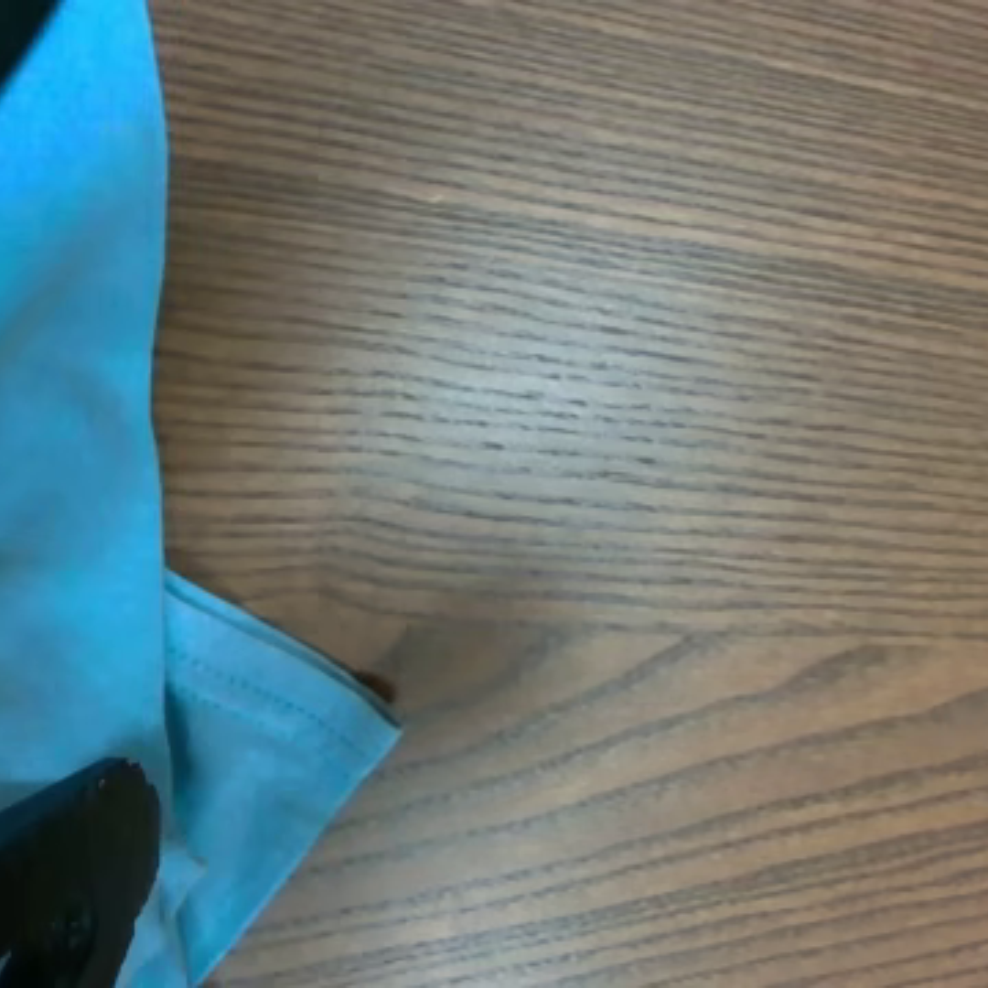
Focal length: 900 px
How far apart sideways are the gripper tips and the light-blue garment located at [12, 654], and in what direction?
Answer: Left 10.4 cm.
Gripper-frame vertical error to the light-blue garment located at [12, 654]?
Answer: Down 2.5 cm.
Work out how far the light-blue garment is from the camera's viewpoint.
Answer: ~16.1 cm.
